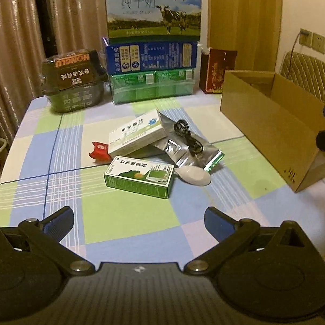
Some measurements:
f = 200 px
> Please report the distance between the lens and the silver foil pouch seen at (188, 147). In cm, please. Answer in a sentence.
The silver foil pouch seen at (188, 147) lies at roughly 37.0 cm from the camera.
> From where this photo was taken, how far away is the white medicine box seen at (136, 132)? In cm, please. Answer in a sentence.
Seen from the camera, the white medicine box seen at (136, 132) lies at a depth of 39.7 cm.
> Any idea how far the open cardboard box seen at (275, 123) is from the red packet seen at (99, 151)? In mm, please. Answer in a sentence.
The distance separating the open cardboard box seen at (275, 123) and the red packet seen at (99, 151) is roughly 371 mm.
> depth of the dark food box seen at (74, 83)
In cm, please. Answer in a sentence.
The dark food box seen at (74, 83) lies at roughly 51.9 cm from the camera.
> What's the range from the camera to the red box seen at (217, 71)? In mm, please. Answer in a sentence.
The red box seen at (217, 71) sits 579 mm from the camera.
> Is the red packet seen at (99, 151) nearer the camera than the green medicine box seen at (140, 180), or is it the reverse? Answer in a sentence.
Out of the red packet seen at (99, 151) and the green medicine box seen at (140, 180), closest to the camera is the green medicine box.
